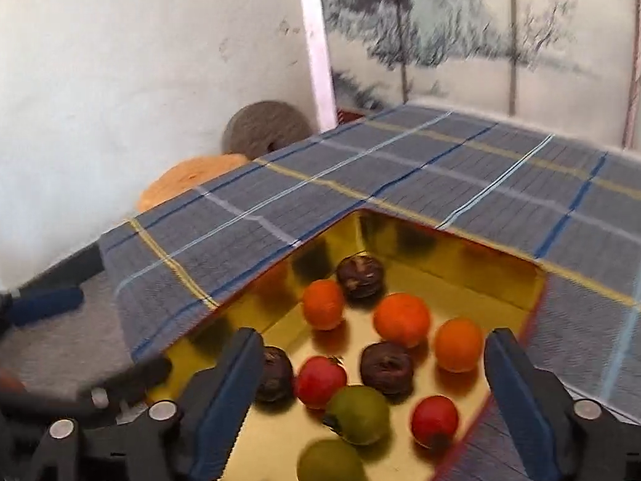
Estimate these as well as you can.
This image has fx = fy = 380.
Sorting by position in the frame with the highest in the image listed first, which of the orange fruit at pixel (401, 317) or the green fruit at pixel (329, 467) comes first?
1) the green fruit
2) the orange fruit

2) the orange fruit

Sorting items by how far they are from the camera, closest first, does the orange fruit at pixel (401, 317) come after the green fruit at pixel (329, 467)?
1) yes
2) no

1) yes

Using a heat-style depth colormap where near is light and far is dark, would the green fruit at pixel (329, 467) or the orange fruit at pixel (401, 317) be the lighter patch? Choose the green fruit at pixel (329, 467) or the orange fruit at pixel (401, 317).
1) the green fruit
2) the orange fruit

1) the green fruit

